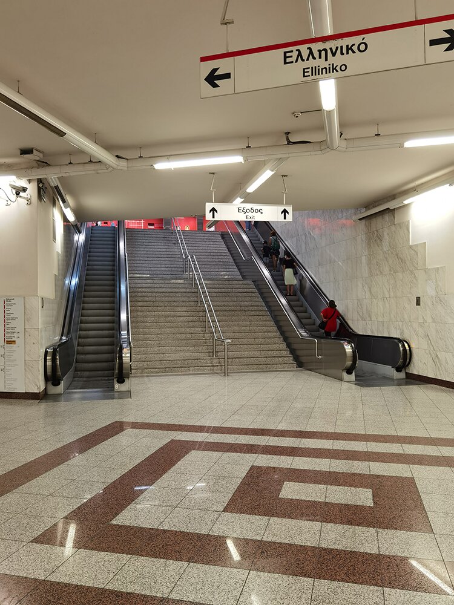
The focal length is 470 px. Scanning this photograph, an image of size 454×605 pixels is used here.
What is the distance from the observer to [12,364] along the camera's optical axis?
7.87m

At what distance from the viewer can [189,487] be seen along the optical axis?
378cm

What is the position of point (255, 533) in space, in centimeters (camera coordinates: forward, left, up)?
(297, -18, -145)

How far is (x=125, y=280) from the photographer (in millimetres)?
12492

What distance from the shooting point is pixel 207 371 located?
1065cm

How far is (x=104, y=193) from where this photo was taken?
9.35 m

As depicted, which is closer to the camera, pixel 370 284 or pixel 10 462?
pixel 10 462

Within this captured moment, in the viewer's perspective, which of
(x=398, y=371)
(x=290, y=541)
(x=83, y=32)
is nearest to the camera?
(x=290, y=541)

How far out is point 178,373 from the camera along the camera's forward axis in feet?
34.0

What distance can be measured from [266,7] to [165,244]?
15.0m

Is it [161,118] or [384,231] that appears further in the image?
[384,231]

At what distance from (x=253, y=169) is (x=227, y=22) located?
452 centimetres

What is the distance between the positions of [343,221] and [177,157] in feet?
22.6

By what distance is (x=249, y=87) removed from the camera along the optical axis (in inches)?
125

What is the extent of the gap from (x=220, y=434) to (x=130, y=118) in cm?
393

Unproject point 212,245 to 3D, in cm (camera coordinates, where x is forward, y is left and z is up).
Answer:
(1891, 59, 228)

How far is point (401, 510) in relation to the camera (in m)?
3.30

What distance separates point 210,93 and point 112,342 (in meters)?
8.71

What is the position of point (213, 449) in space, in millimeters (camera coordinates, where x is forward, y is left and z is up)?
(4812, 138, -1497)

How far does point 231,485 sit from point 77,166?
535 cm

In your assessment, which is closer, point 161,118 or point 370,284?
point 161,118

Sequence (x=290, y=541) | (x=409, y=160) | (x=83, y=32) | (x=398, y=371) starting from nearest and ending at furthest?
(x=290, y=541), (x=83, y=32), (x=409, y=160), (x=398, y=371)

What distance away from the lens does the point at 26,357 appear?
25.7 ft
